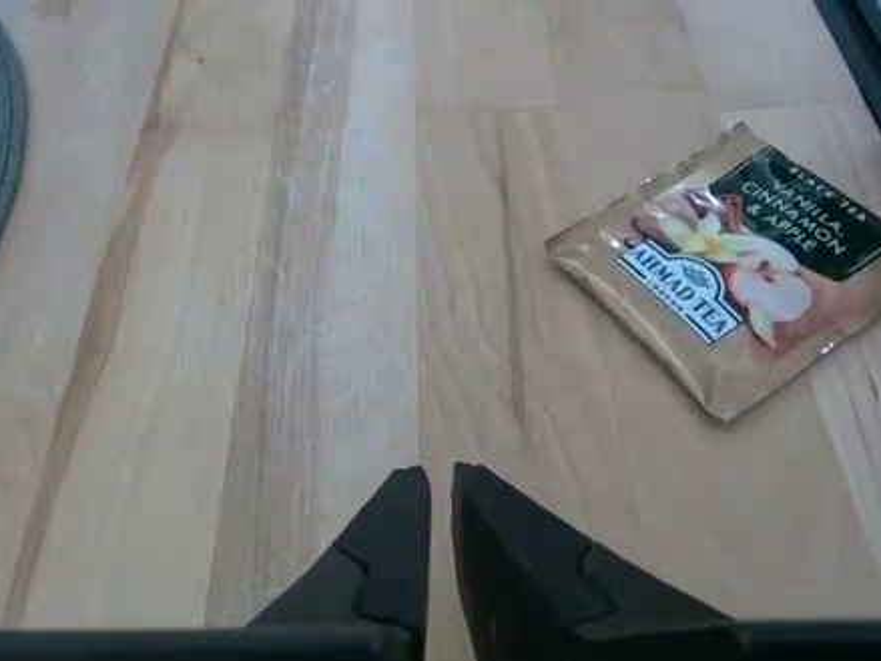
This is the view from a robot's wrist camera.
Operator: The tea packet, left or right of the fingertips, and how much? Reply in plain English.
Robot: To line the gripper up with the tea packet, it needs to move 8 cm to the right.
Operator: wrist cam says up or down from the tool axis for the tea packet? Reply in plain English.
Robot: Per the wrist feed, pointing the jaws at the tea packet needs a move up.
